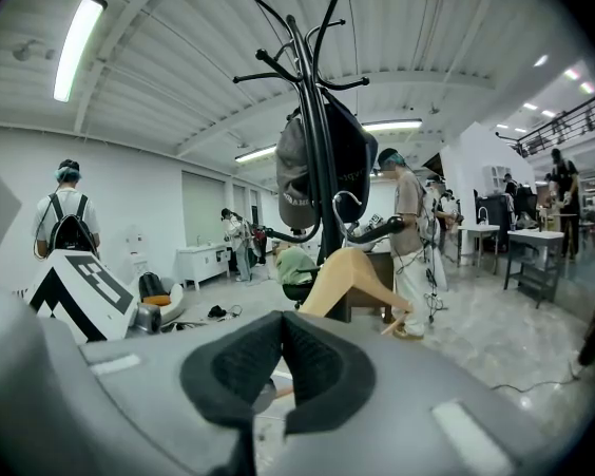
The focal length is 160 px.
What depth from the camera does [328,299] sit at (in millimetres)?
166

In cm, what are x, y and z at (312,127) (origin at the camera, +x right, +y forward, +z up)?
(3.4, 28.0, 22.1)

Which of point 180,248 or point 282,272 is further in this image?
point 180,248

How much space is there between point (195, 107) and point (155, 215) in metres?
2.041

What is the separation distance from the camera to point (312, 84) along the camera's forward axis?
259 millimetres

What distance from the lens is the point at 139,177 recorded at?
1.975m

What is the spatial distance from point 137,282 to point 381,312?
132.33 inches

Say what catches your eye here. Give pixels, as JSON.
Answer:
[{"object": "hanger", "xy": [350, 279]}]

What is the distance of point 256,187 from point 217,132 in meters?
2.627

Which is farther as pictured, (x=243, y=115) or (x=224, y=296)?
(x=224, y=296)

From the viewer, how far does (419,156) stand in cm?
385.9

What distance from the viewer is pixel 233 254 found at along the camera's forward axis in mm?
3736

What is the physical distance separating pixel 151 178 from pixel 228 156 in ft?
5.998

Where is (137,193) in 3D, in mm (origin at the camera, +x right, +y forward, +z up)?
(-2795, 1963, 772)

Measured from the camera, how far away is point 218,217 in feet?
13.179

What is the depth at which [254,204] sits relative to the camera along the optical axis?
4.796m

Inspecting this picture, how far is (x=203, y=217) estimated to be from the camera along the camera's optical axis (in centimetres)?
349.4
